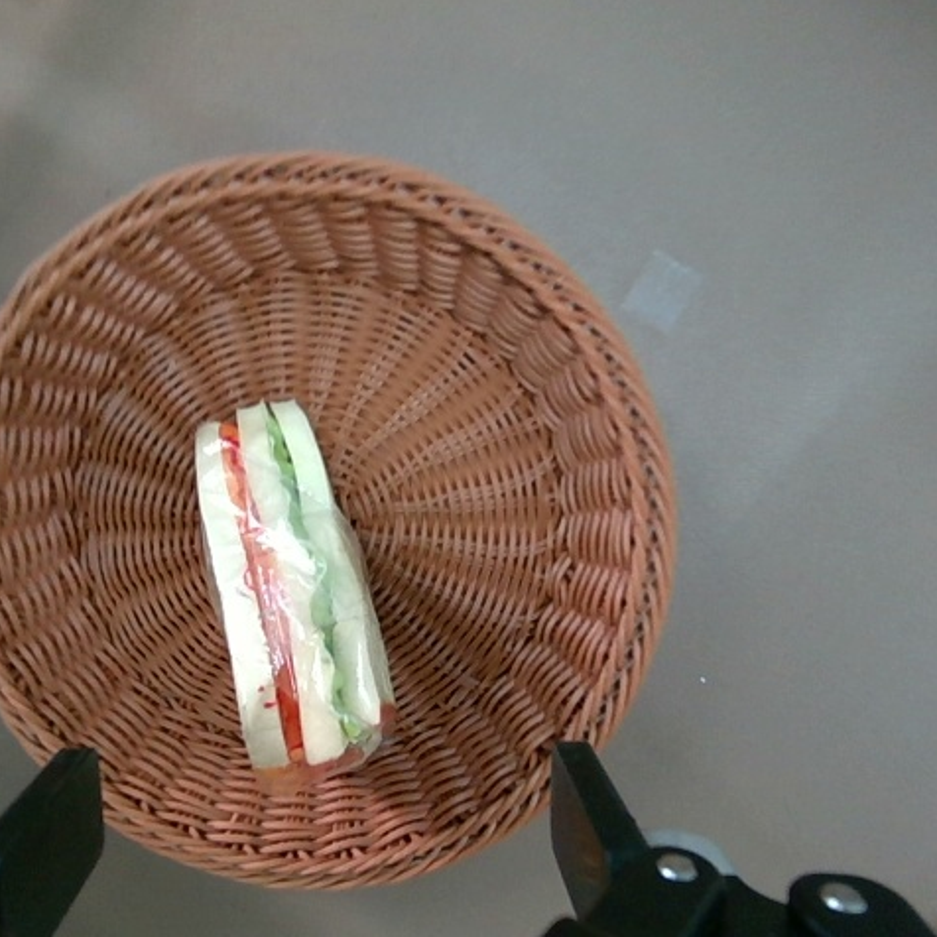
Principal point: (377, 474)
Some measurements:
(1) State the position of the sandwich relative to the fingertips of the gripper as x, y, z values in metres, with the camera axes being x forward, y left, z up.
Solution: (0.098, 0.016, 0.009)
